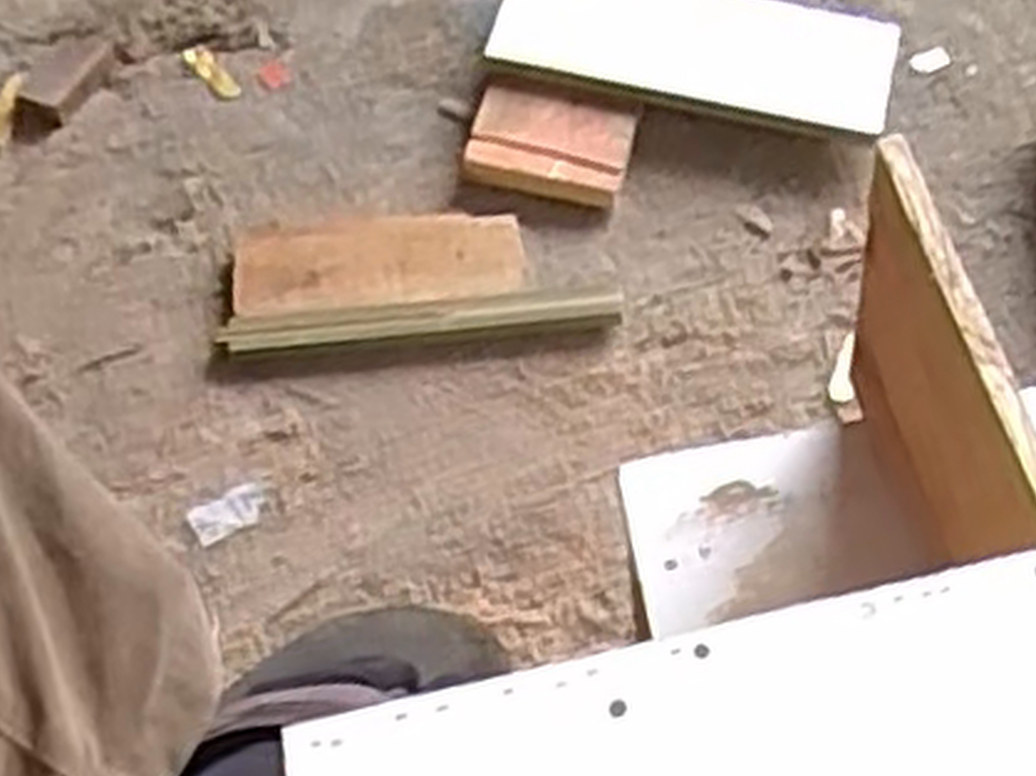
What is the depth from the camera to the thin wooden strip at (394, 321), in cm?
86.7
